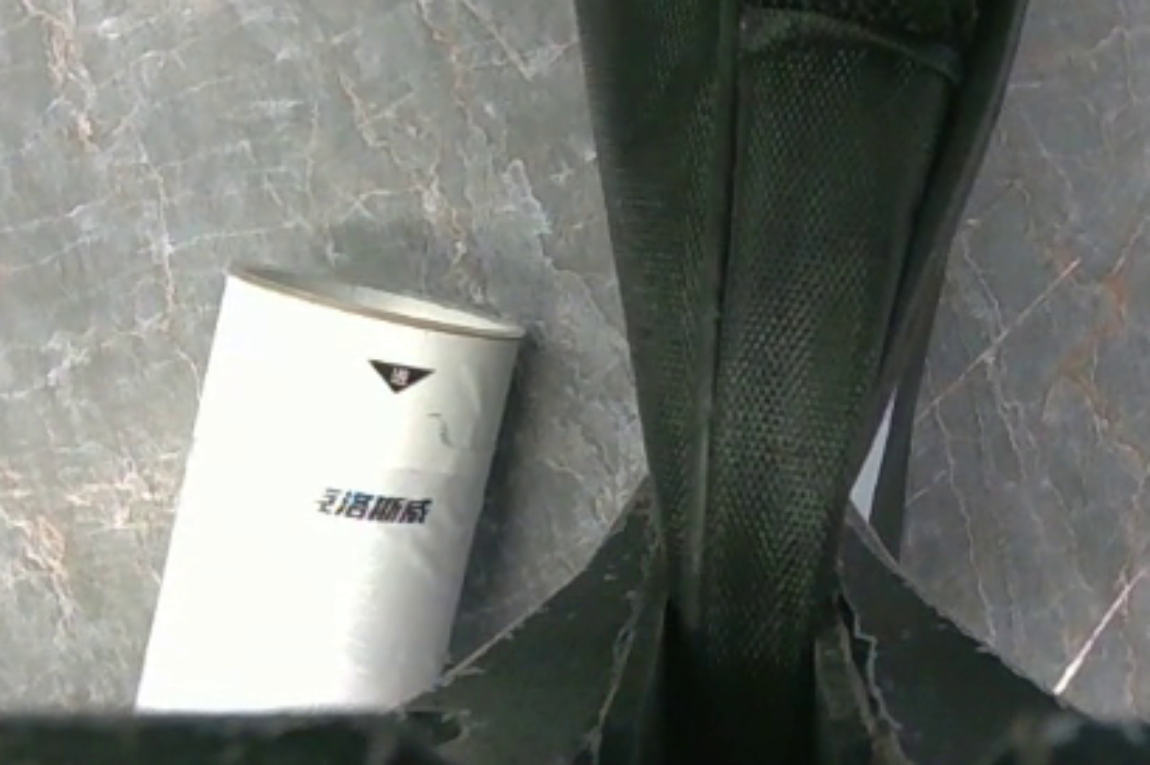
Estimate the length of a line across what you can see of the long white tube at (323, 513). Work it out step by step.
Real span ≈ 6.1 cm
Endpoints: (184, 483), (467, 545)
Span in the image = √((467 − 184)² + (545 − 483)²) = 290 px
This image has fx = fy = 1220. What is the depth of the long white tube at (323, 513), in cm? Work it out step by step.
Distance from the camera = focal length × real span ÷ span in the image = 1220 × 6.1 ÷ 290 = 25.7 cm
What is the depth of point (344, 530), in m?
0.253
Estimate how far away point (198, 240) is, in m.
0.304
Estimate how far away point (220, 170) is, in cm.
30.4
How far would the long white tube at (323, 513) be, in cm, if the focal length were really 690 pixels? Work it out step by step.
Distance from the camera = focal length × real span ÷ span in the image = 690 × 6.1 ÷ 290 = 14.5 cm
